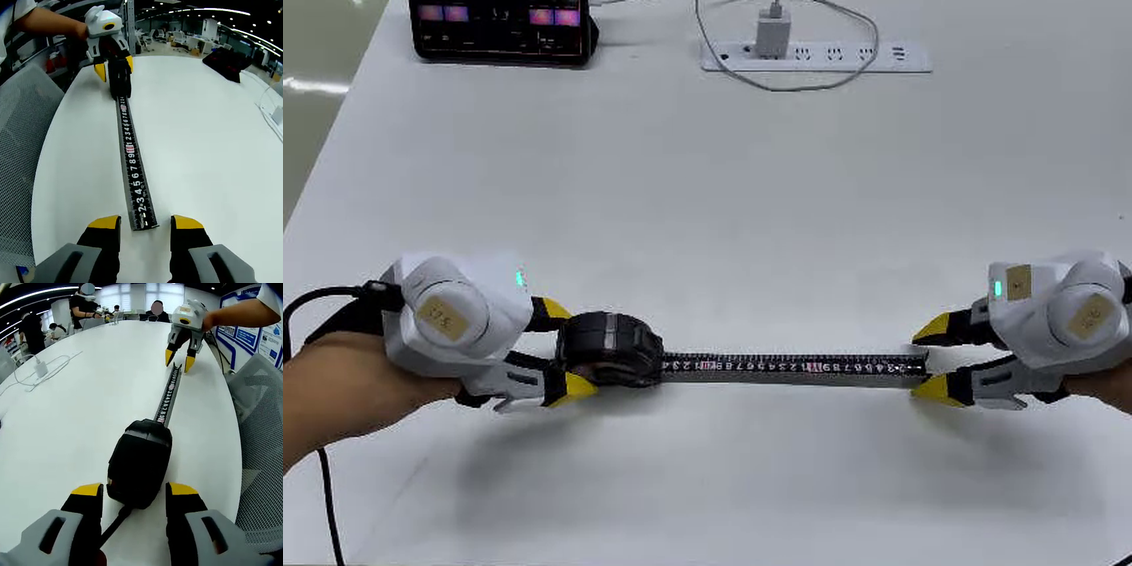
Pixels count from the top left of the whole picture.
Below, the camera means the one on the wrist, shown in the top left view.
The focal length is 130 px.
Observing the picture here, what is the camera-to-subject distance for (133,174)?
148 mm

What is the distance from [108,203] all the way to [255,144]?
283mm

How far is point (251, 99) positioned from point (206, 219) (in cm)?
41.9

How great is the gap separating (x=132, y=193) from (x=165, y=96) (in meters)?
0.22

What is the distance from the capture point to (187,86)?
0.31 m

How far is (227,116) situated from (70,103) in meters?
0.36

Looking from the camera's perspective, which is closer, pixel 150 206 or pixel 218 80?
pixel 150 206

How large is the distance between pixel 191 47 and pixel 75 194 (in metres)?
4.46

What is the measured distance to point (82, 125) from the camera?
0.22 m

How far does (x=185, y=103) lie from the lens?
0.26 meters

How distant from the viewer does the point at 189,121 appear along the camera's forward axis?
222mm

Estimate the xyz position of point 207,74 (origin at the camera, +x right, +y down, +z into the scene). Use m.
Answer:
(0.242, -0.257, 0.393)

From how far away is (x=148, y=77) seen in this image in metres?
0.34

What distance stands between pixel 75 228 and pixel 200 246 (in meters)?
0.14

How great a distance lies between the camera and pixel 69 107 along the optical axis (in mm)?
270

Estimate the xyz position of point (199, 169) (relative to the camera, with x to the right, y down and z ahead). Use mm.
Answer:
(79, 37, 163)

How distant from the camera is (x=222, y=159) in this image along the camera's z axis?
0.17 m

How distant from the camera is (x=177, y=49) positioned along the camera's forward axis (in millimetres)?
3289

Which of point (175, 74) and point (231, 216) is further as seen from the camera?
point (175, 74)

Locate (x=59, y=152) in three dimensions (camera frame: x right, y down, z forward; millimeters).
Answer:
(-137, 16, 188)

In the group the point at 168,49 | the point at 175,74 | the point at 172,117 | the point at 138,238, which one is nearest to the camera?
the point at 138,238

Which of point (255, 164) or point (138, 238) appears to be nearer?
point (138, 238)

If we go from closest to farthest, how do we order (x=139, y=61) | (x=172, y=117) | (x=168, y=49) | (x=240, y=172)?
1. (x=240, y=172)
2. (x=172, y=117)
3. (x=139, y=61)
4. (x=168, y=49)
